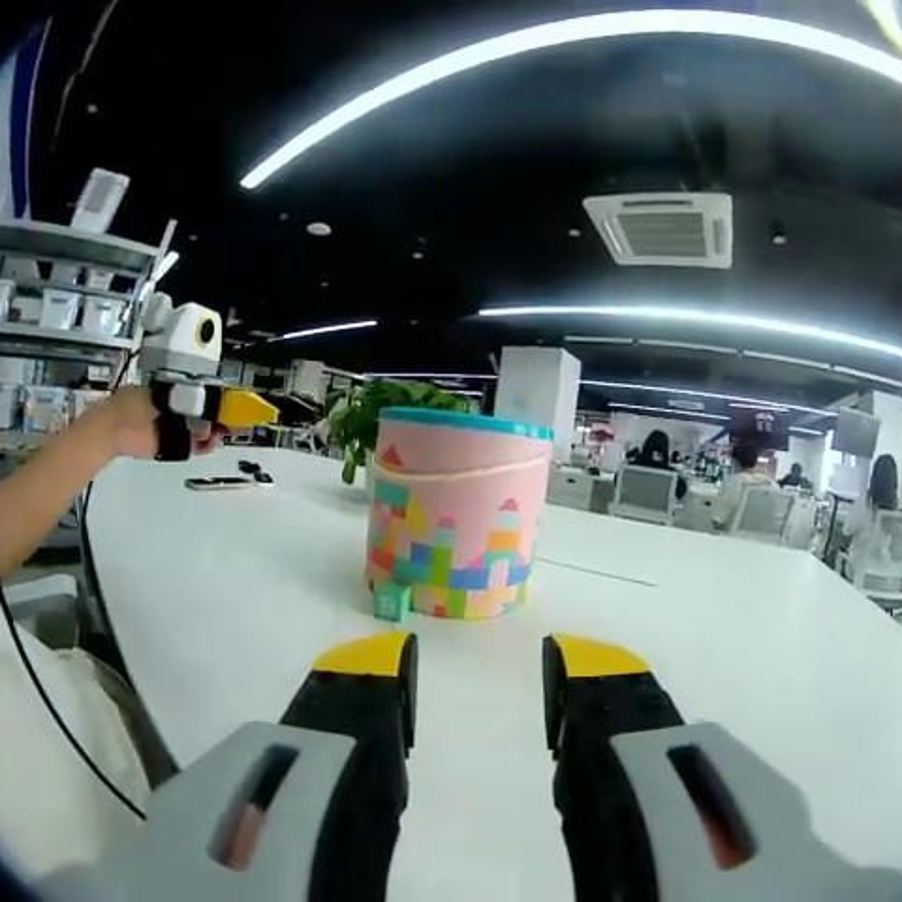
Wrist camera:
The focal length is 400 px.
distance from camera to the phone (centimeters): 75.0
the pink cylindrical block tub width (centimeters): 17.3
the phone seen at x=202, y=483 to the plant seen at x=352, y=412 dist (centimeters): 39.2
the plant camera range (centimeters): 84.2
